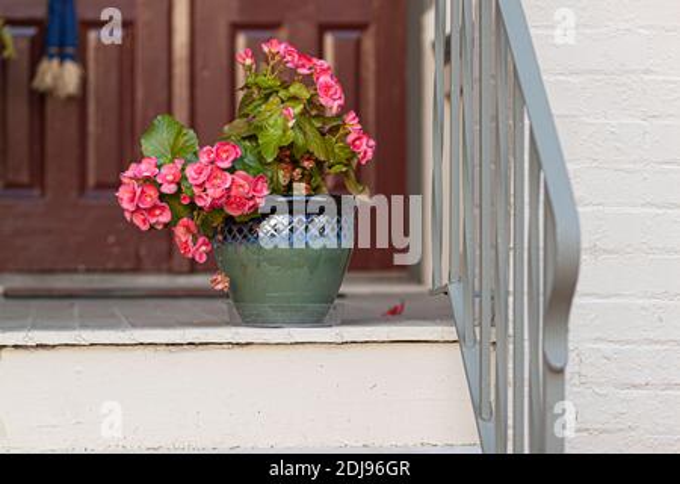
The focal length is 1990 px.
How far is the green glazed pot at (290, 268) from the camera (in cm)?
352.2
